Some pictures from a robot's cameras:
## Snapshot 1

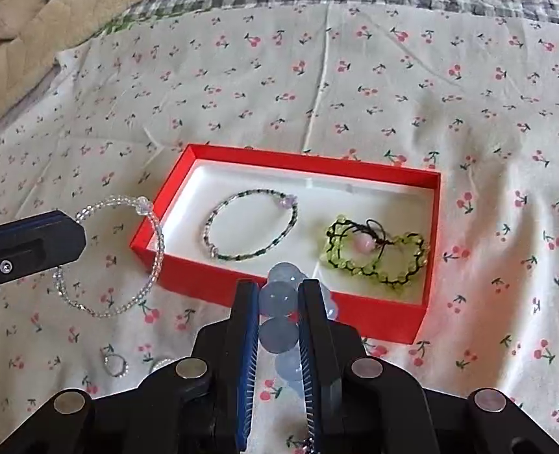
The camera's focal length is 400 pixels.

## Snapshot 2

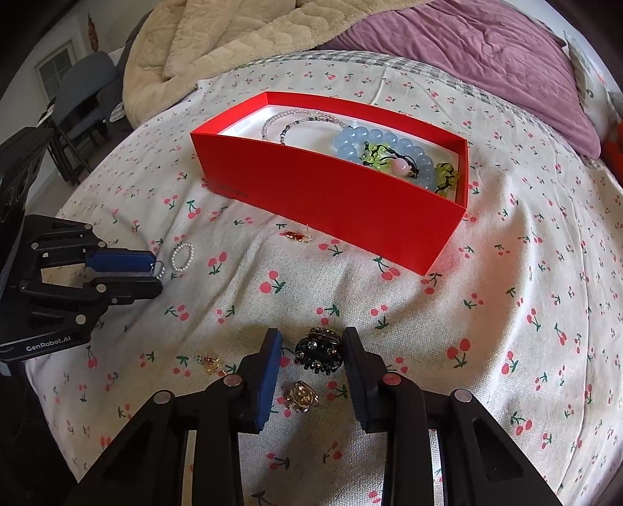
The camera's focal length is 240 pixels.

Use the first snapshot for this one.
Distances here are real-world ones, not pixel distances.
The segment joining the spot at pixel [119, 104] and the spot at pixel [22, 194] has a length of 6.1 in.
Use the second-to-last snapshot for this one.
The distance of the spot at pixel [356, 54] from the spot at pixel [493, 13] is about 6.6 in.
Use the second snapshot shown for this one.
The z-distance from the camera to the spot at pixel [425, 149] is 5.4 in.
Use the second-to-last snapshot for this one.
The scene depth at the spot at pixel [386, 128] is 12.5 in.
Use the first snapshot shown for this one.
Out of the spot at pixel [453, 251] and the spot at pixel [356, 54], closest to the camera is the spot at pixel [453, 251].
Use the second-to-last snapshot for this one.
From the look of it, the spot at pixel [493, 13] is 13.4 in from the camera.
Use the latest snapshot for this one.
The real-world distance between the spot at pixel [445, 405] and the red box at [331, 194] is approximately 4.3 in.
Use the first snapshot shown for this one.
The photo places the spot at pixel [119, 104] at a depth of 15.6 in.
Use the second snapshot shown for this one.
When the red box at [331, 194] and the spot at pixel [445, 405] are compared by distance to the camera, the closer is the spot at pixel [445, 405].
